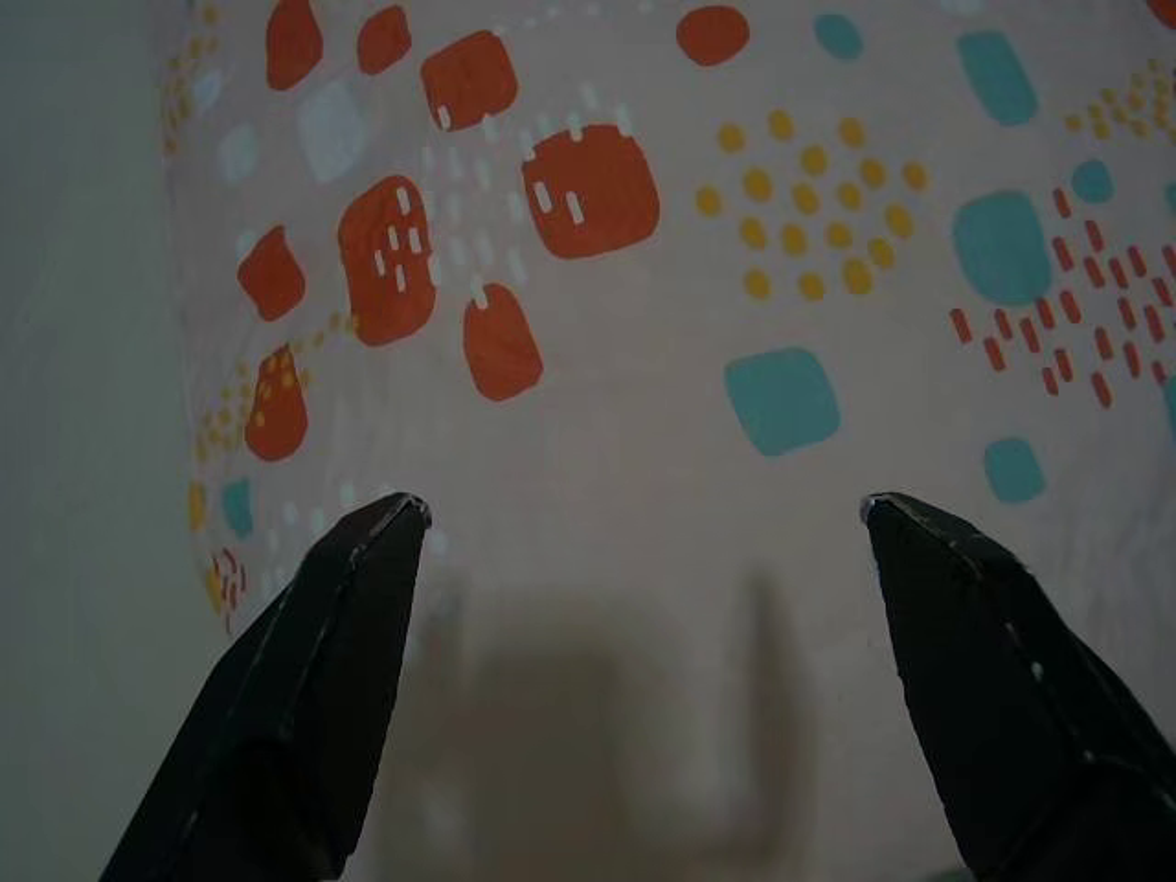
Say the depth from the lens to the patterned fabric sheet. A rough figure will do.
The camera is 190 millimeters from the patterned fabric sheet.
